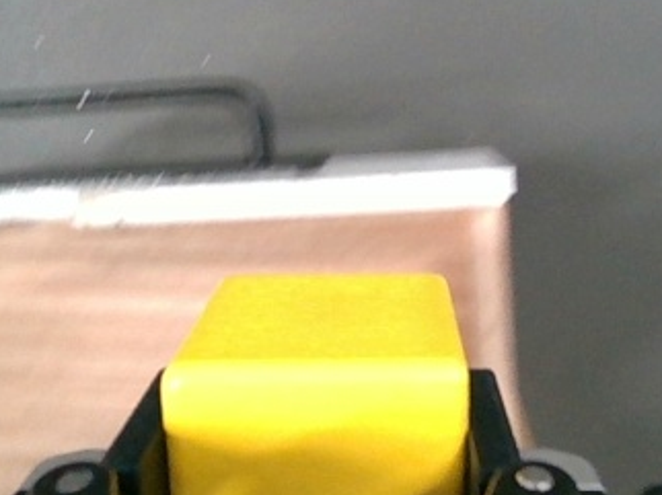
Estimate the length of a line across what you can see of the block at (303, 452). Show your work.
Physical size ~ 4.8 cm
Edges: (169, 452), (463, 452)
Size in the image = 463 - 169 = 294 px
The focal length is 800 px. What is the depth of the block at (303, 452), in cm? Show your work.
Depth = focal length * physical size / size in the image = 800 * 4.8 / 294 = 13.1 cm
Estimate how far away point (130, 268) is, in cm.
32.8
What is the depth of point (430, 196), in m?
0.250
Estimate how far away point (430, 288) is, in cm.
16.7
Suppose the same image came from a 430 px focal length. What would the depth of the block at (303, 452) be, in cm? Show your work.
Depth = focal length * physical size / size in the image = 430 * 4.8 / 294 = 7.0 cm
